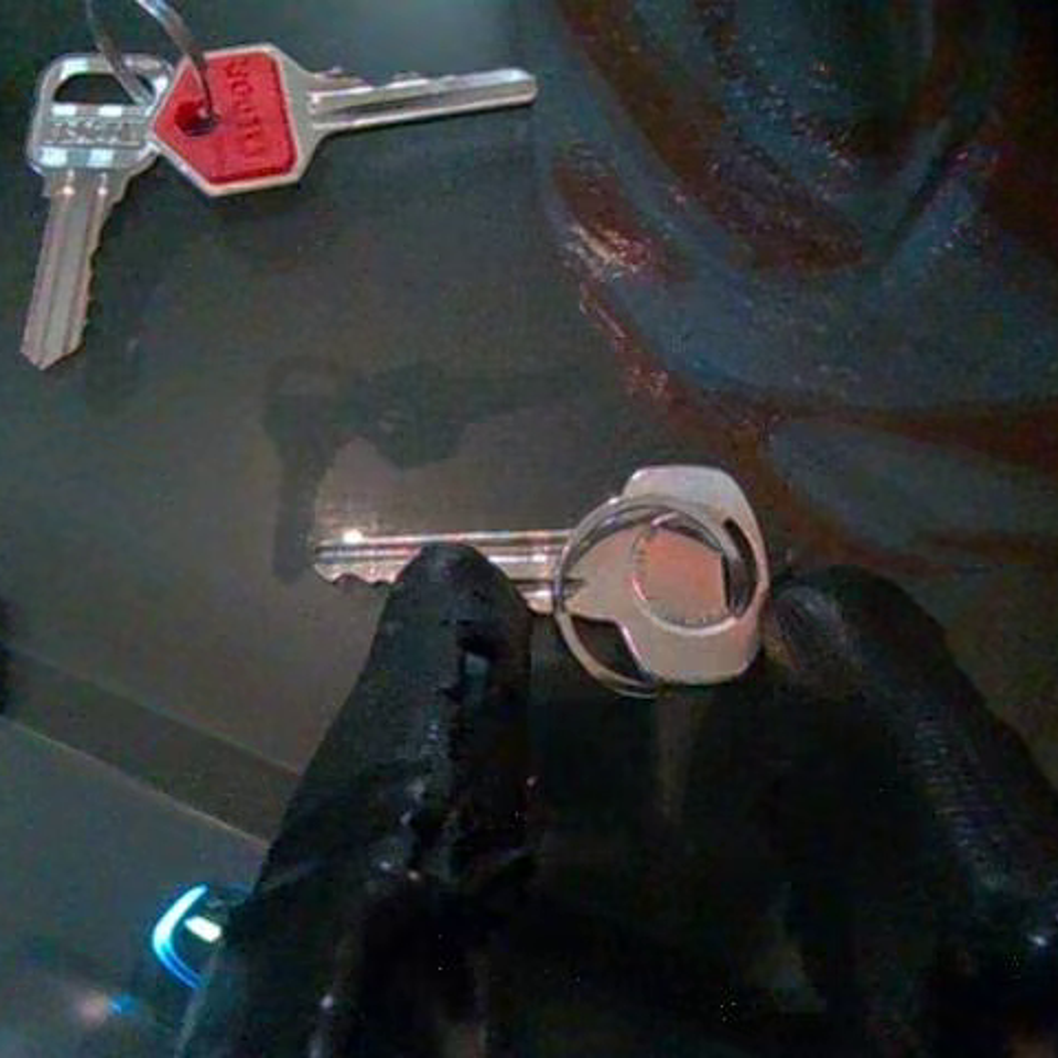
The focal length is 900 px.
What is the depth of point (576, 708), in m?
0.11
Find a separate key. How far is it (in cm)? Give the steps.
Pixel: (278, 109)
Edge pixels: (152, 136), (512, 68)
Apparent size = sqrt((512 - 152)**2 + (136 - 68)**2) = 366 px
True size ~ 5.2 cm
Depth = focal length * true size / apparent size = 900 * 5.2 / 366 = 12.8 cm
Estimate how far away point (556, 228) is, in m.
0.13
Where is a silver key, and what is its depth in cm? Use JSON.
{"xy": [87, 148], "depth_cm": 13.0}
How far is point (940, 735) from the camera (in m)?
0.07
